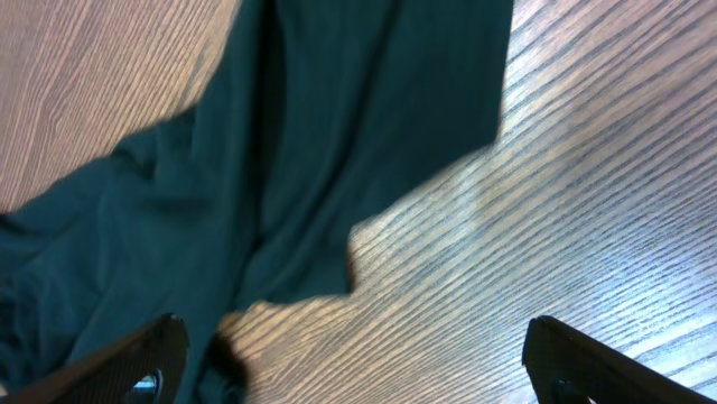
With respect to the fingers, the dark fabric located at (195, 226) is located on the left.
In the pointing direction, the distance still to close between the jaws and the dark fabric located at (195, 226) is fifteen centimetres.
